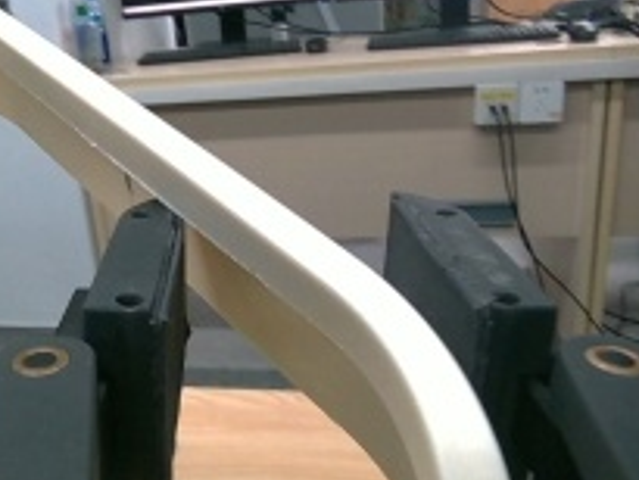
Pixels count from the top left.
Q: If I drew a straight line from the point at (207, 472) to the point at (319, 213), how long would it be? Give it in m. Number only.
A: 1.12
Q: If I drew a straight line from the point at (512, 244) to the point at (70, 366), how long would it be? Give it in m. Number only.
A: 1.56
Q: How much farther from the viewer is the point at (559, 225) than the point at (207, 472)? Give it in m. Number only.
A: 1.04
